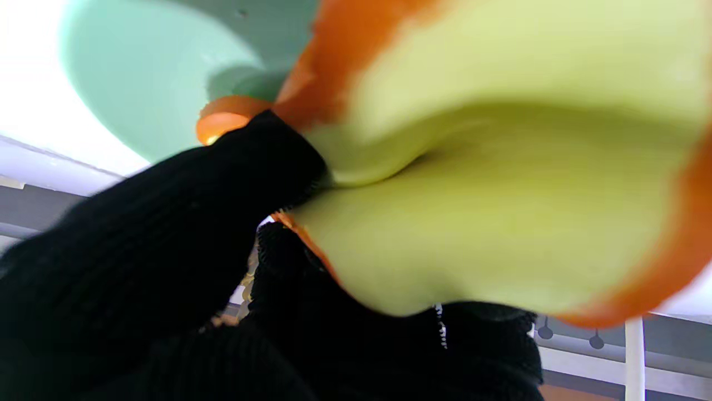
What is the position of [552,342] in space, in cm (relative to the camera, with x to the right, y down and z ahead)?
(26.3, 17.0, 38.1)

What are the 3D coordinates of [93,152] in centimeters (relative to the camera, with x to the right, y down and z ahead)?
(-18.5, -4.1, 22.2)

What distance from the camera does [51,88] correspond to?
0.449 feet

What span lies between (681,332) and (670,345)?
2.1 cm

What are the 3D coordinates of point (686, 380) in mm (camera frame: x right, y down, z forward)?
(418, 210, 360)

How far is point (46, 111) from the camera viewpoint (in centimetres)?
16.5

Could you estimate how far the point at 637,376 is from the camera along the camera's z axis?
0.35m

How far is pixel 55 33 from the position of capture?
0.10 metres

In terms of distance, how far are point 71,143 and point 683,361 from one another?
2.214 ft

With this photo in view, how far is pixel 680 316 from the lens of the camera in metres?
0.36

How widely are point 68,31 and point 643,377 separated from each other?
1.876ft

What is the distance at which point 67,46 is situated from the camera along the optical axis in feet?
0.34

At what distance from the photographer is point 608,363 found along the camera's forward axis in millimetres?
372

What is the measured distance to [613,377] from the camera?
1.210 ft

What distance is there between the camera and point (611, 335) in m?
0.38
